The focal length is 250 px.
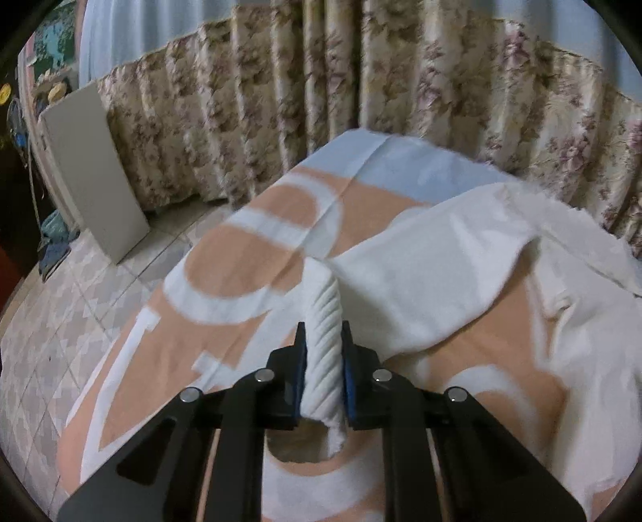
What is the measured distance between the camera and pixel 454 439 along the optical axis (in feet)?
0.156

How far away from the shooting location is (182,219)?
4.012ft

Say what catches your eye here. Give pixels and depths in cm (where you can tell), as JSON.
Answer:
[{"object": "tiled floor", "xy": [48, 321]}, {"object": "sweater", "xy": [461, 257], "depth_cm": 21.2}, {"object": "white board", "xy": [92, 172]}]

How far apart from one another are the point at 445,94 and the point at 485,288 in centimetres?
51.6

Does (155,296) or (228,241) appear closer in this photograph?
(155,296)

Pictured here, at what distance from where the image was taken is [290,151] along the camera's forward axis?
750 millimetres

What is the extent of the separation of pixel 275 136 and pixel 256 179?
19.7cm

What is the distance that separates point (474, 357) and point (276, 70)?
78.0cm

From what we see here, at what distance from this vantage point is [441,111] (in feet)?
1.523

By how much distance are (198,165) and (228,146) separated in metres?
0.297

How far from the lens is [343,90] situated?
0.555 metres

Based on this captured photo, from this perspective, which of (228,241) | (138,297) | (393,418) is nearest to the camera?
(393,418)

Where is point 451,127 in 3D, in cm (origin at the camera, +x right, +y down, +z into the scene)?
(36.3, -38.0, 54.4)

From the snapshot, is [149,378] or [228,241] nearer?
[149,378]

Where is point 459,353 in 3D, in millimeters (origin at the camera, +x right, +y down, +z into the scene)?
(99, 65, 149)

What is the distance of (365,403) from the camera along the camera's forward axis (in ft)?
0.214

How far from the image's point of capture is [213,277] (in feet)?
0.627

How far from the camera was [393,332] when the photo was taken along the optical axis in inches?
6.19
